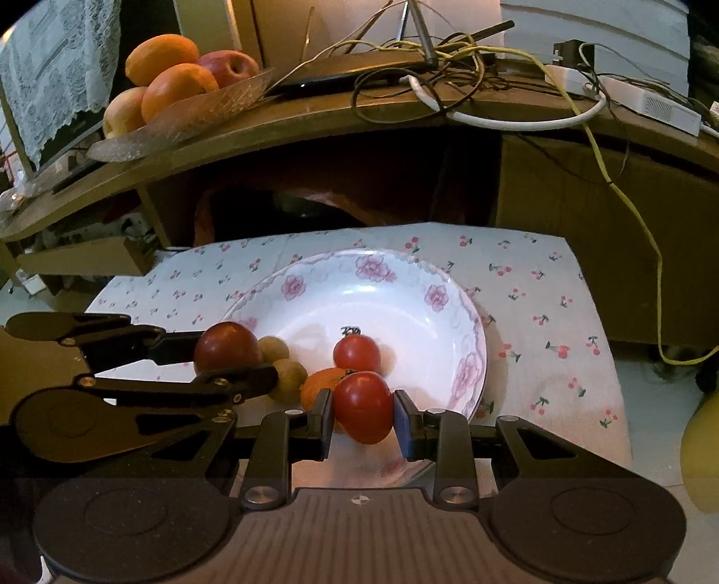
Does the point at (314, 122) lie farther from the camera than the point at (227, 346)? yes
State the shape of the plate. The plate is round.
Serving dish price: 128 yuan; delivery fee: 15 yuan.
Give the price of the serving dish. 128 yuan
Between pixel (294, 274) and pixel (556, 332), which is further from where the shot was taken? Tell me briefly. That would be pixel (294, 274).
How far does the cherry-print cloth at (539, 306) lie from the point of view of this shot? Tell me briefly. About 22.1 cm.
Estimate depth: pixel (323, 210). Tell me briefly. Somewhere near 39.0 cm.
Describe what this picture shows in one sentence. A black gripper holds a small red fruit over a floral plate with more small fruits, while another gripper reaches in from the left and a cluttered wooden surface with fruit and cables stands behind.
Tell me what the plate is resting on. The plate is on a pale cloth with a small cherry print.
